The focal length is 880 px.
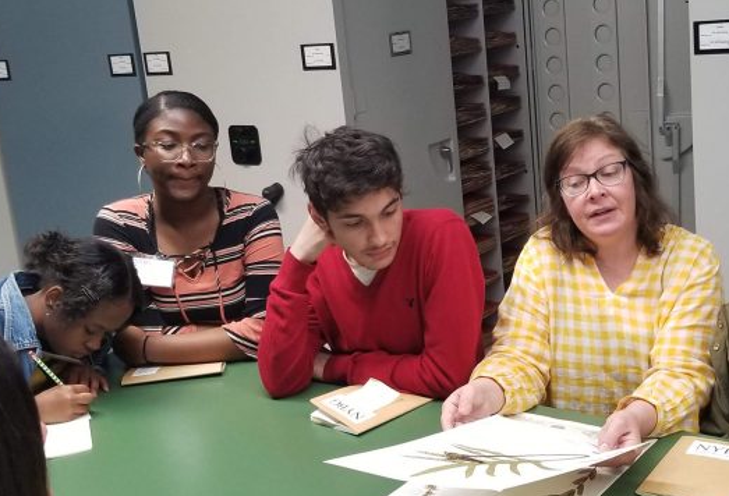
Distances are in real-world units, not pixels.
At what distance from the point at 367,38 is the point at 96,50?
1.11m

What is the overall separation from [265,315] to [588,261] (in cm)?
72

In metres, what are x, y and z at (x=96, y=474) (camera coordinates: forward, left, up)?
(1.54, 0.47, -0.40)

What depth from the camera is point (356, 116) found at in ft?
9.50

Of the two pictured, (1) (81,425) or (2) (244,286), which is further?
(2) (244,286)

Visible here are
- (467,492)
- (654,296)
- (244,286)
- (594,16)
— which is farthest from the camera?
(594,16)

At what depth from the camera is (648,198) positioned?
1721 mm

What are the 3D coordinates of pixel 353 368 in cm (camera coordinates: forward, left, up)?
(183, 2, -25)

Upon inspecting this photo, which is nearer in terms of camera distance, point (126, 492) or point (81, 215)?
point (126, 492)

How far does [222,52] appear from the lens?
3.02m

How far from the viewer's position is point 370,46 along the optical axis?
2927mm

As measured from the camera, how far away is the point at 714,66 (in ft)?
8.21

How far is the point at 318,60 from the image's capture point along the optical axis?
2820 mm

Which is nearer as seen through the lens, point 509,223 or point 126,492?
point 126,492

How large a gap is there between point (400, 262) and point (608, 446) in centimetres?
61

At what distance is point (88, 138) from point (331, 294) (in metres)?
1.92

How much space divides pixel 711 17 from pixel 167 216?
1.60m

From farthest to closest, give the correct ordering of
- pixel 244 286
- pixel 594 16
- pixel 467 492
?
pixel 594 16 > pixel 244 286 > pixel 467 492

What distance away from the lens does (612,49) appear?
3401 mm

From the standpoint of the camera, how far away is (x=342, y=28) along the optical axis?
110 inches

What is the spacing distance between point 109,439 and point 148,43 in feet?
6.24

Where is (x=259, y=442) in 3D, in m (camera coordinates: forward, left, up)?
(1.60, 0.19, -0.35)

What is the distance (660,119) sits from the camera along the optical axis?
3.22 m
